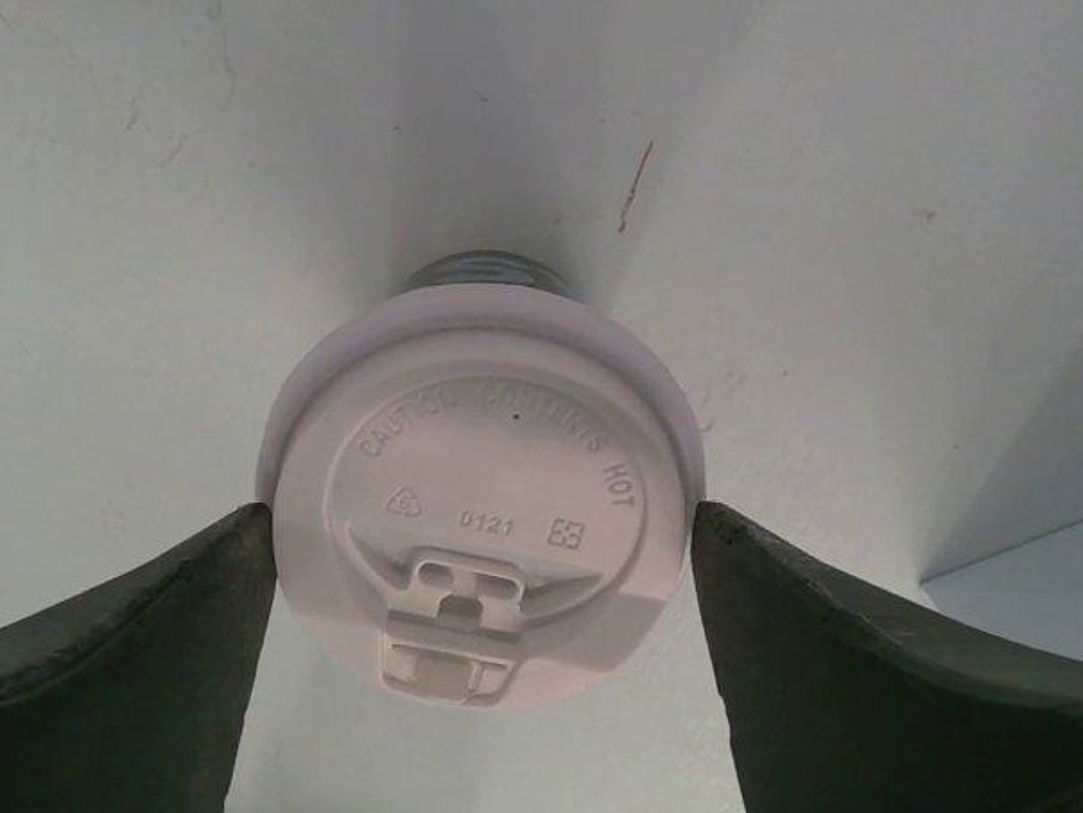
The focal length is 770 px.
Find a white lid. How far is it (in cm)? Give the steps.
Position in the image: (485, 485)
Opposite edges: (265, 438), (685, 549)
Span in pixels = sqrt((685 - 265)^2 + (549 - 438)^2) = 434 px
Actual span: about 8.1 cm
Depth = focal length * actual span / span in pixels = 770 * 8.1 / 434 = 14.4 cm
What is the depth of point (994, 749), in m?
0.06
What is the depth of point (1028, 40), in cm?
19.6
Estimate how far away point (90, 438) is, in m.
0.25
